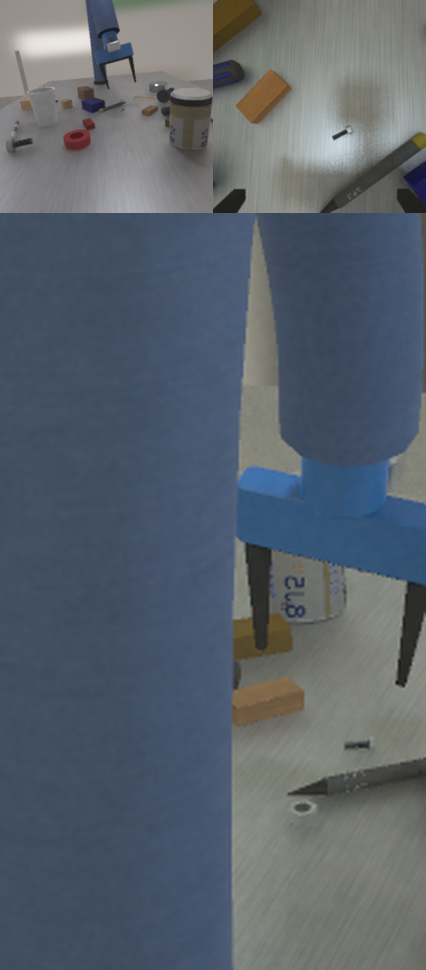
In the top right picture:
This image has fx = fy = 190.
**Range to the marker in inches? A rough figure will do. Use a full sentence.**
From the lens, the marker is about 7 inches away.

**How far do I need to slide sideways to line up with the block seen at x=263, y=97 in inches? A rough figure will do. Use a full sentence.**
The side offset from the fingertips to the block seen at x=263, y=97 works out to 2 inches to the left.

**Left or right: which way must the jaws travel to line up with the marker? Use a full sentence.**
To grasp the marker, the jaws have to slide right.

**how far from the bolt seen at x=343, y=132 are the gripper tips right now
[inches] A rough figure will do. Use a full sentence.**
Distance from the claw tips to the bolt seen at x=343, y=132 is estimated at 3 inches.

